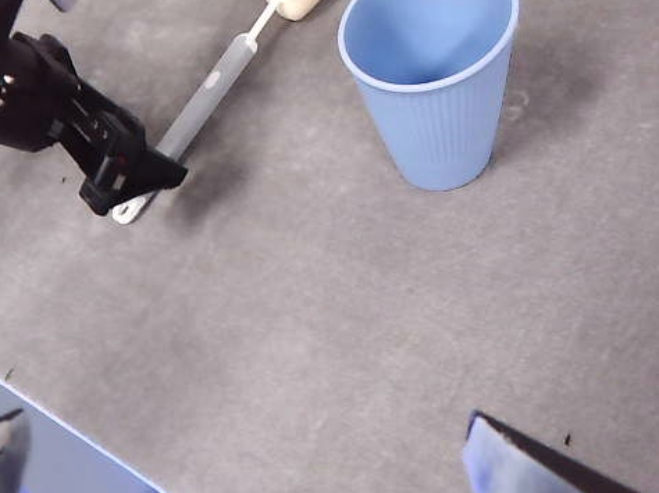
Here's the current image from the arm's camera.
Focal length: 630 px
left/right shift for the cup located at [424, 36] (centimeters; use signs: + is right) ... 9.0
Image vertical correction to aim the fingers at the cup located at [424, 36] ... up
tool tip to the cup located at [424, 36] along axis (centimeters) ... 23.8
